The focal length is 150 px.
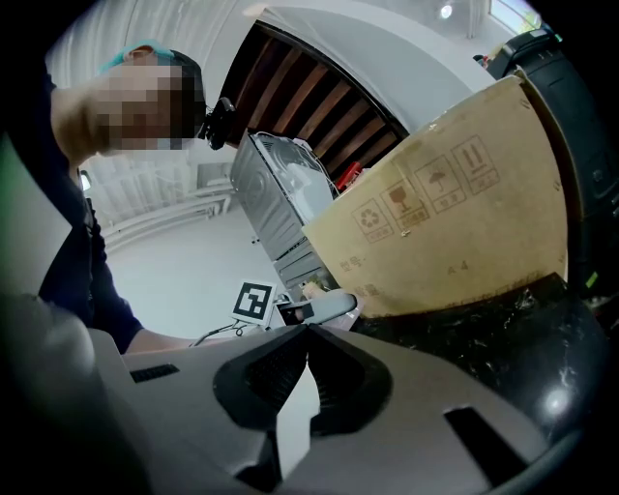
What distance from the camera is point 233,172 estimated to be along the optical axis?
101.6 centimetres

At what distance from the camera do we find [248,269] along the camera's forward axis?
2.34 metres

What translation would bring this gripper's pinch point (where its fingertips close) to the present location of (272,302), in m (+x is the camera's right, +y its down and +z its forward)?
(-0.047, 0.023, 0.094)

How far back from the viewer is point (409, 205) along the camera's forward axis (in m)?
0.19

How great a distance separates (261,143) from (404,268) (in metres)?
1.01

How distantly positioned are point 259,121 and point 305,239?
56.89 inches

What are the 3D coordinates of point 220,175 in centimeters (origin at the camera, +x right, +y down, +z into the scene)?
(-131.2, -109.0, 180.8)

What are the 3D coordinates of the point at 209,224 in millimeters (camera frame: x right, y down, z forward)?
(-1720, -431, 2203)

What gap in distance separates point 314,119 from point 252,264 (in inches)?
89.36

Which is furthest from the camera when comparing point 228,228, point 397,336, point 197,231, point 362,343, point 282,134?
point 228,228

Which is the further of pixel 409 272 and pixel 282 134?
pixel 282 134

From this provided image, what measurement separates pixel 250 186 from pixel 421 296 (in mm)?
1081

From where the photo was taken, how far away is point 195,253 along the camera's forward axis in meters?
1.94

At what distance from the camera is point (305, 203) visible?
0.75 metres

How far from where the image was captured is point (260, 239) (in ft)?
3.55

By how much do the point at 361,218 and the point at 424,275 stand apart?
15.6 centimetres

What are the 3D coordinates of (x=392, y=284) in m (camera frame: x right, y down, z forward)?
(0.168, 0.071, 0.270)

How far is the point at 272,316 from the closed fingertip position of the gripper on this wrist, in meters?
0.10

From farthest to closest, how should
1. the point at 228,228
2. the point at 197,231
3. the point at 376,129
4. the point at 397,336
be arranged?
the point at 228,228
the point at 197,231
the point at 376,129
the point at 397,336

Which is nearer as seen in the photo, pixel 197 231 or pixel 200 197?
pixel 200 197

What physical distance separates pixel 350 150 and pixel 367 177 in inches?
73.05

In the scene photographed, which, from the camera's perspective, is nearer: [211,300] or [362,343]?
[362,343]

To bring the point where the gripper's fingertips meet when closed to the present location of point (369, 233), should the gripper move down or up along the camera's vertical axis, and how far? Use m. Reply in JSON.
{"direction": "up", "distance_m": 0.083}

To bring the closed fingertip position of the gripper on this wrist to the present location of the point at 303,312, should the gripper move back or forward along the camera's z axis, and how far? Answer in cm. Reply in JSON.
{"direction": "forward", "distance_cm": 8.8}

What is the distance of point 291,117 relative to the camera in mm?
1196

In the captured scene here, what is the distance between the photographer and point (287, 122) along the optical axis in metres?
1.24

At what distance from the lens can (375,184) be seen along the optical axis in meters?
0.21
